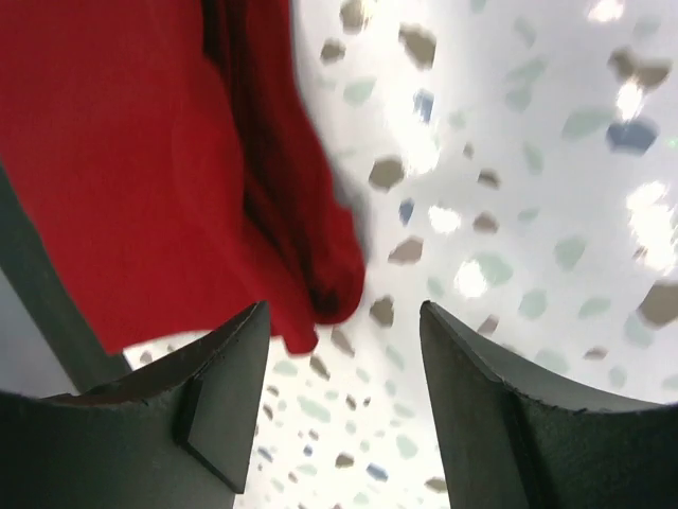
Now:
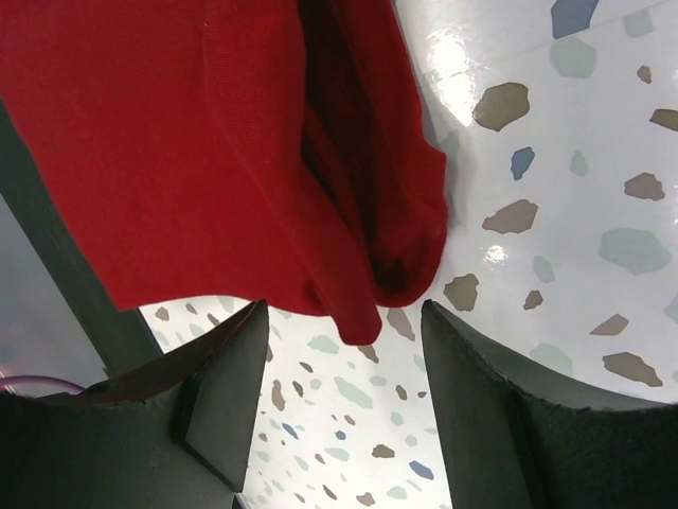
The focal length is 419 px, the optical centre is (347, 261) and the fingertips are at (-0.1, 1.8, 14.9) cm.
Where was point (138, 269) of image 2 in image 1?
[124, 316]
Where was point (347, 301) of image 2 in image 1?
[292, 326]
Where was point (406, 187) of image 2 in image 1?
[328, 235]
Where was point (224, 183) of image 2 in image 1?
[195, 242]
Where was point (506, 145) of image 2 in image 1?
[394, 202]
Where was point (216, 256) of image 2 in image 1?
[192, 300]
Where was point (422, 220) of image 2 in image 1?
[342, 258]
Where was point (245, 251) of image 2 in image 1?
[215, 295]
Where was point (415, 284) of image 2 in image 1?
[346, 307]
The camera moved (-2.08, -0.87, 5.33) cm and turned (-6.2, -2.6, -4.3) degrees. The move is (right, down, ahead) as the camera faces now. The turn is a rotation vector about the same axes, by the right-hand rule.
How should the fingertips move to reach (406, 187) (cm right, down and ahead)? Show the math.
Same point in image 1: (328, 235)
Lens distortion: small
With the camera's turn undone = (328, 235) rotated by (6.2, 2.6, 4.3) degrees = (351, 188)
Disparity in x = 351 − 406 = -55 px
Pixels from centre = 351 − 347 = 4 px
Depth = (focal length × move right − pixels from centre × move ahead) ÷ disparity = (419 × (-2.08) − 4 × 5.33) ÷ (-55) = (-871.52 − 21.32) ÷ (-55) = -892.84 ÷ (-55) = 16.2 cm
Right of the camera = (x − centre x) × depth ÷ focal length = (406 − 347) × 16.2 ÷ 419 = 2.3 cm
Down from the camera = (y − centre y) × depth ÷ focal length = (187 − 261) × 16.2 ÷ 419 = -2.9 cm
From the fingertips = (right, down, depth) − fingertips = (2.3, -2.9, 16.2) − (-0.1, 1.8, 14.9) = (2.4, -4.7, 1.3) cm
Between the fingers? no
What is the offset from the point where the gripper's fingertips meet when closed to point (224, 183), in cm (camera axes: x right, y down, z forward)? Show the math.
Same point in image 1: (195, 242)
Lens distortion: small
With the camera's turn undone = (195, 242) rotated by (6.2, 2.6, 4.3) degrees = (218, 186)
Disparity in x = 218 − 224 = -6 px, too small to triangulate
Depth by eye ≈ 19.8 cm
Right of the camera = (x − centre x) × depth ÷ focal length = (224 − 347) × 19.8 ÷ 419 = -5.8 cm
Down from the camera = (y − centre y) × depth ÷ focal length = (183 − 261) × 19.8 ÷ 419 = -3.7 cm
From the fingertips = (right, down, depth) − fingertips = (-5.8, -3.7, 19.8) − (-0.1, 1.8, 14.9) = (-5.7, -5.5, 4.9) cm
Between the fingers? no
